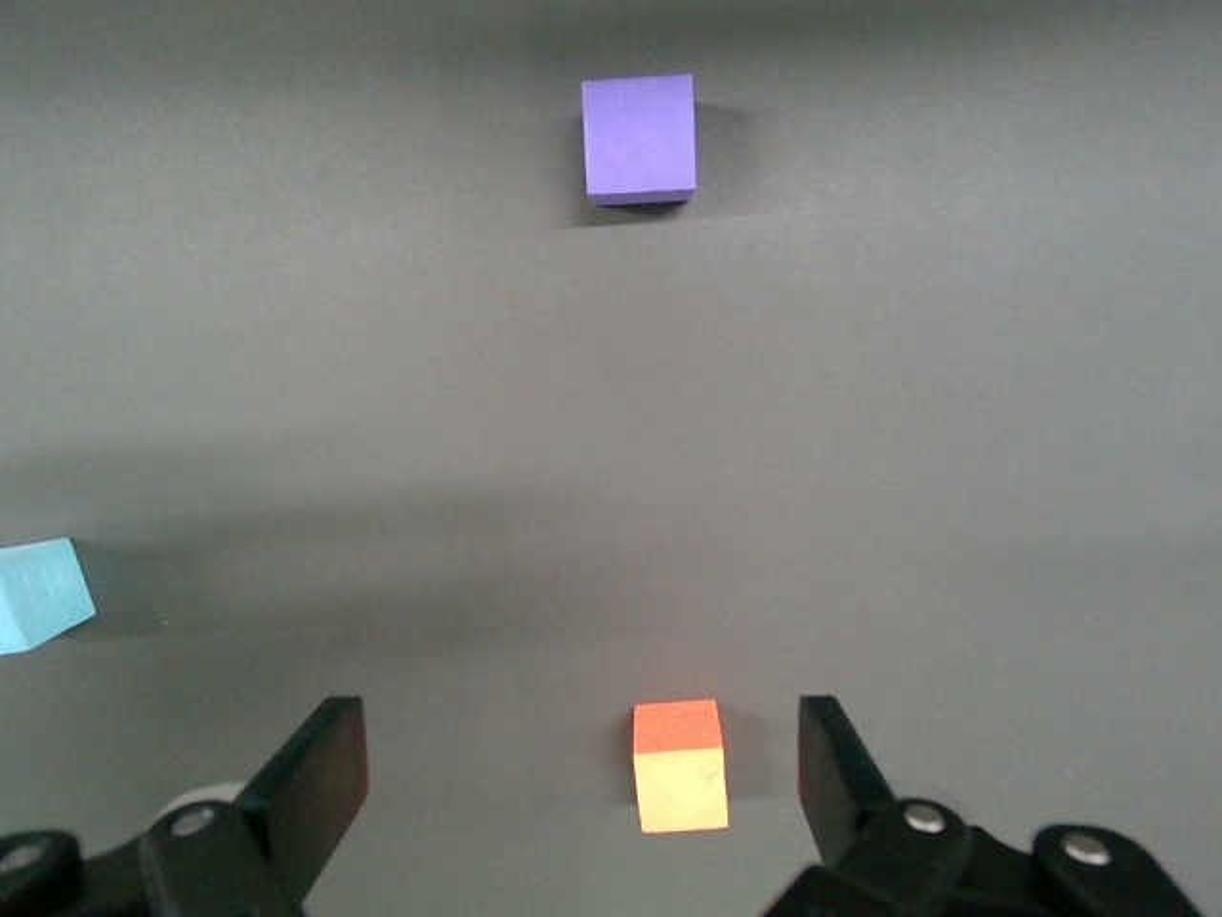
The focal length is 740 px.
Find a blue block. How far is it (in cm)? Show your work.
Location: (44, 593)
Edge pixels: (33, 545), (49, 639)
Size in pixels = √((49 − 33)² + (639 − 545)²) = 95 px
Actual size ≈ 6.7 cm
Depth = focal length × actual size / size in pixels = 740 × 6.7 / 95 = 52.2 cm
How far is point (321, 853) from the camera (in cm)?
12.9
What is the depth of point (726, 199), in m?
0.467
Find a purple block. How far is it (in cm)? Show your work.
Location: (638, 119)
Edge pixels: (585, 141), (694, 138)
Size in pixels = √((694 − 585)² + (141 − 138)²) = 109 px
Actual size ≈ 6.1 cm
Depth = focal length × actual size / size in pixels = 740 × 6.1 / 109 = 41.4 cm
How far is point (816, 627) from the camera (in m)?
0.532
